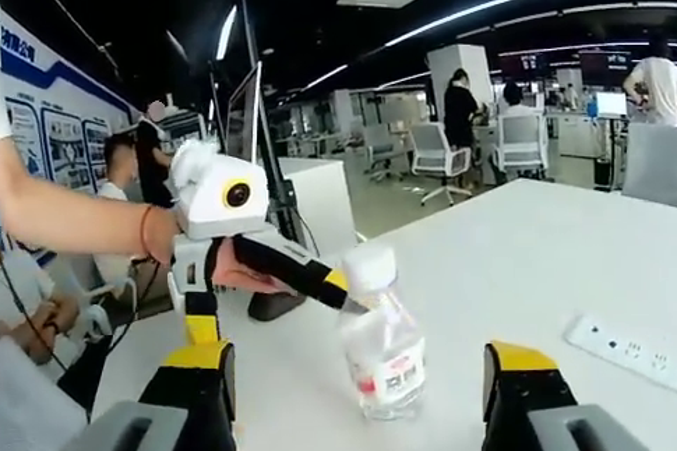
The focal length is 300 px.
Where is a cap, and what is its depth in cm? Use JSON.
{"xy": [372, 268], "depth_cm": 16.2}
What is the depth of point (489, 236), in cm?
53.5
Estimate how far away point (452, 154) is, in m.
2.799
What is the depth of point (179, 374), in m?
0.070
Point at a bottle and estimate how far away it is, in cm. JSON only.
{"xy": [381, 338], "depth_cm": 16.8}
